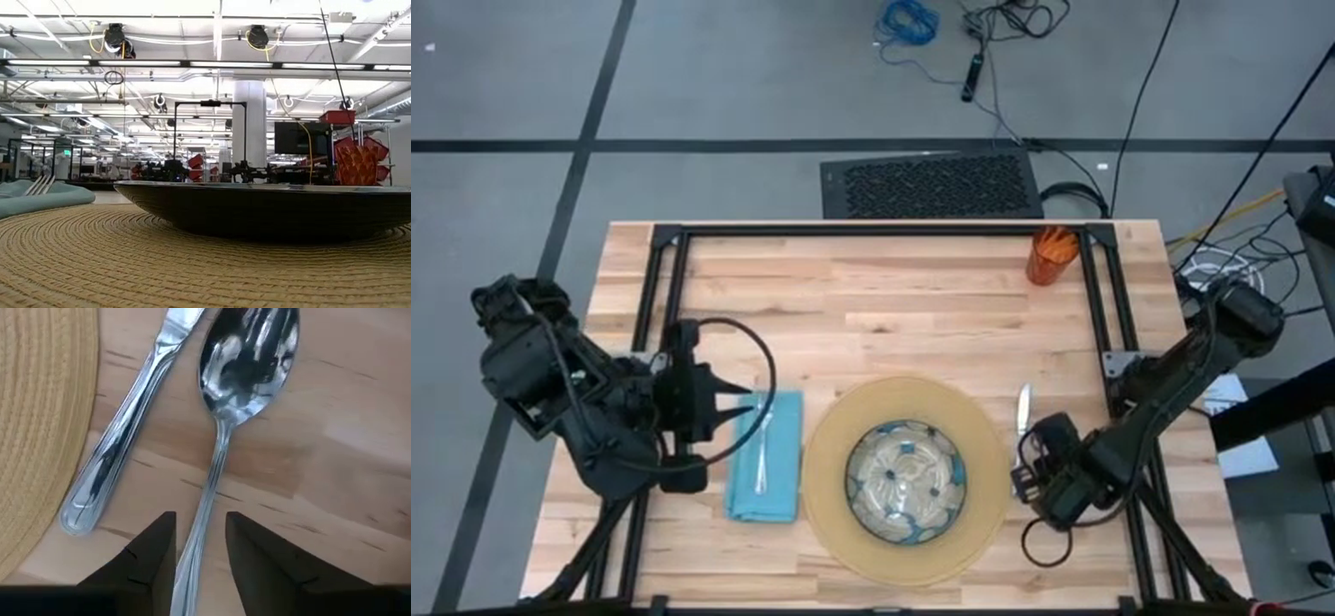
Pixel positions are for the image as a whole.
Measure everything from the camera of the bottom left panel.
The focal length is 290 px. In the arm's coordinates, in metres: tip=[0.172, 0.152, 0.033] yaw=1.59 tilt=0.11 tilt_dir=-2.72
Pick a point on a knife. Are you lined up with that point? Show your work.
Knife: at (126, 425)
Going straight down, the gripper lands at: (198, 488)
Gap right in the picture ≈ -0.034 m
Gap up in the picture ≈ 0.032 m
Picture right, in the arm's axes = (cos(yaw), sin(yaw)) = (cos(1.59), sin(1.59)) = (-0.019, 1.000)
Picture up, in the arm's axes = (-sin(yaw), cos(yaw)) = (-1.000, -0.019)
Move = gap right × picture right + gap up × picture up = -0.034 × (-0.019, 1.000) + 0.032 × (-1.000, -0.019) = (-0.031, -0.035) m
Target = tip + move = (0.172, 0.152) + (-0.031, -0.035) = (0.141, 0.117) m
Length of the move = √((-0.031)² + (-0.035)²) = 0.047 m
Lined up (within 0.02 m)? 0.047 ≥ 0.02, so no
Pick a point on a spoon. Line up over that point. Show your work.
Spoon: at (243, 363)
Going straight down, the gripper lands at: (198, 488)
Gap right in the picture ≈ 0.018 m
Gap up in the picture ≈ 0.060 m
Picture right, in the arm's axes = (cos(yaw), sin(yaw)) = (cos(1.59), sin(1.59)) = (-0.019, 1.000)
Picture up, in the arm's axes = (-sin(yaw), cos(yaw)) = (-1.000, -0.019)
Move = gap right × picture right + gap up × picture up = 0.018 × (-0.019, 1.000) + 0.060 × (-1.000, -0.019) = (-0.060, 0.017) m
Target = tip + move = (0.172, 0.152) + (-0.060, 0.017) = (0.112, 0.169) m
Length of the move = √((-0.060)² + 0.017²) = 0.062 m
Lined up before moving (within 0.02 m)? 0.062 ≥ 0.02, so no
